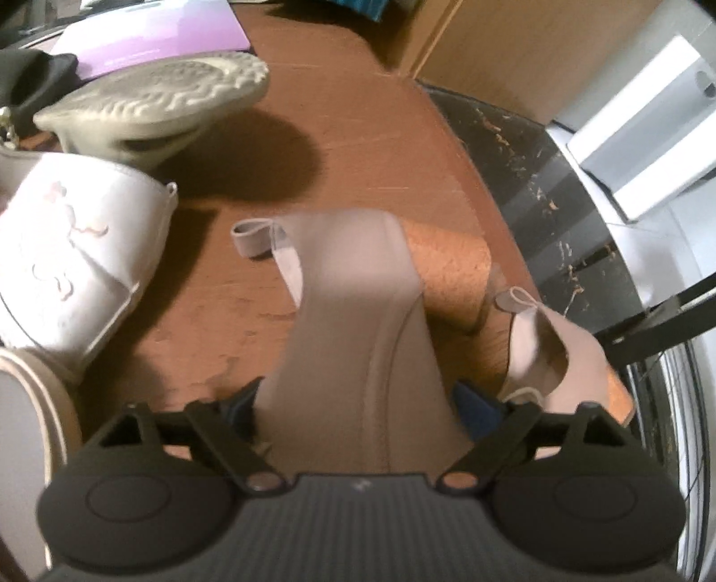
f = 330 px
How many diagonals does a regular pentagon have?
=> Five diagonals
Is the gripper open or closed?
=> It is open.
Need to know the nearer one: the point at (260, 122) or the spot at (156, 103).
=> the spot at (156, 103)
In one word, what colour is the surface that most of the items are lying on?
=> Brown
Please tell me the depth of the point at (612, 216) as seen from the camera. (in centimetres)
=> 42.6 cm
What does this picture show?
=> A black gripper is close to a beige shoe with an open heel, with several other shoes lying around on a reddish-brown surface.
